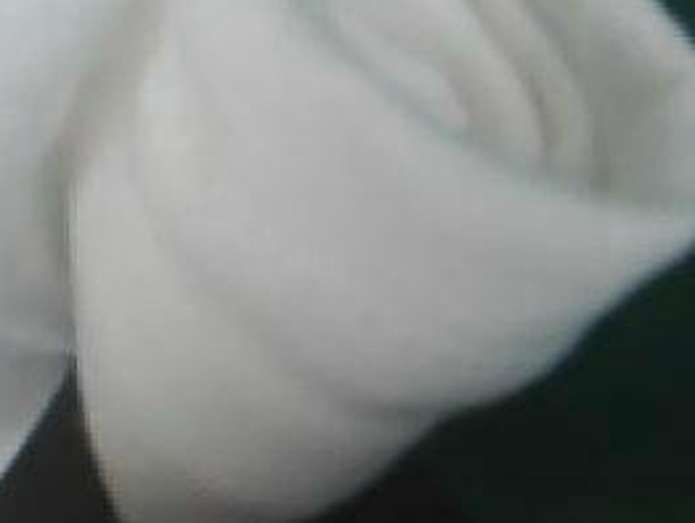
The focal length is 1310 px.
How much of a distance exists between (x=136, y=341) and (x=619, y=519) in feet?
0.147

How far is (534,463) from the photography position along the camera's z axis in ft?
0.401

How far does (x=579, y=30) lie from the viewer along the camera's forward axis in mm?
106

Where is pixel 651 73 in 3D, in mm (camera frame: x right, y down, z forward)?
(23, -15, 104)

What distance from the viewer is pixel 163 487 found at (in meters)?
0.103

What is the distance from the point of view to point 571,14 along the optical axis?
4.16 inches

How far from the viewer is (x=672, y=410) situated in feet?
0.372

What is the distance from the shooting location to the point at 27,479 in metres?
0.094

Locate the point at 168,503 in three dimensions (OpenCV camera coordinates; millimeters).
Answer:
(-14, 18, 103)

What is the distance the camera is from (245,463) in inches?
4.02

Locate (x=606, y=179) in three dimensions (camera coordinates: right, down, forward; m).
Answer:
(0.020, -0.007, 0.106)

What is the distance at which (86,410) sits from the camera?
4.06 inches

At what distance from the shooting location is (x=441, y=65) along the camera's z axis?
0.109 meters

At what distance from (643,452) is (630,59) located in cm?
3.3
